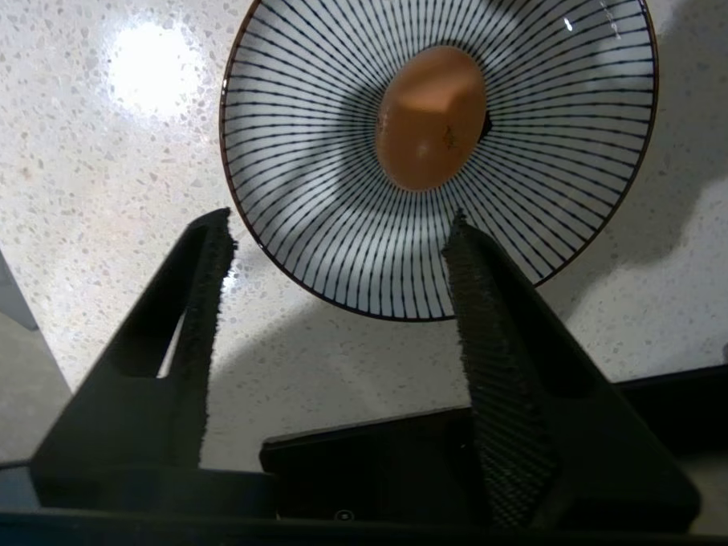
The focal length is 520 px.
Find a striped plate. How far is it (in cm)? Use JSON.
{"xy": [295, 128], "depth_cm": 24.6}
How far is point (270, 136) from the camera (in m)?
0.245
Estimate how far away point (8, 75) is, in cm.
24.8
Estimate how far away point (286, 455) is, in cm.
34.1
